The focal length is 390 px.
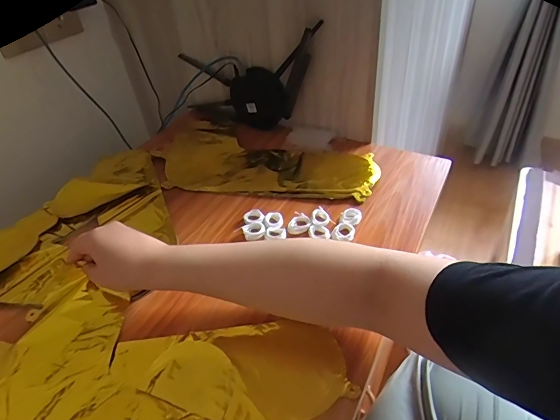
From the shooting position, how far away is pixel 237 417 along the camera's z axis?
368mm

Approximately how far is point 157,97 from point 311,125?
389 mm

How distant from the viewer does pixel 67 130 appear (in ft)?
2.68

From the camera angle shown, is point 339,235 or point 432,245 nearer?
point 339,235

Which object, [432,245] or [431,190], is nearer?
[431,190]

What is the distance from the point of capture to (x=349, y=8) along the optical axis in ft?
1.91

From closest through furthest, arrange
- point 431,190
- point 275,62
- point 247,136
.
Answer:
point 431,190
point 275,62
point 247,136

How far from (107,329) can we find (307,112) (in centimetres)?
50.7

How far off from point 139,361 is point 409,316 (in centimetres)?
28.5

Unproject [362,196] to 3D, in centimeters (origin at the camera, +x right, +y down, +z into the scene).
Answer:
(12.5, -2.1, 58.9)

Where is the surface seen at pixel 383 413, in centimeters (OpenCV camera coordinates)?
(15.0, 29.5, 56.6)

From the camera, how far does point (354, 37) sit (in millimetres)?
602

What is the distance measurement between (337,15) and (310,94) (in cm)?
15.4

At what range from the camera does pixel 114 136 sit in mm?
846

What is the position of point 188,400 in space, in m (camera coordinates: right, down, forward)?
(-0.089, 0.187, 0.383)

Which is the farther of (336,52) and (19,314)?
(336,52)

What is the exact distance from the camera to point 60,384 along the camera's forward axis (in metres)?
0.41

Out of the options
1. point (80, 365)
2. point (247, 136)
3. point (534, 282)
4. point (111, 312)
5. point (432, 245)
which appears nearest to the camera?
point (534, 282)

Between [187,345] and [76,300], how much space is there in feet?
0.53

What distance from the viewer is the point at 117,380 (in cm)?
40.8

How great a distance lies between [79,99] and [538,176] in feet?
3.71

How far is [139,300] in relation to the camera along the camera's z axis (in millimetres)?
474

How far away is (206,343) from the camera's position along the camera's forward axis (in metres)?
0.43
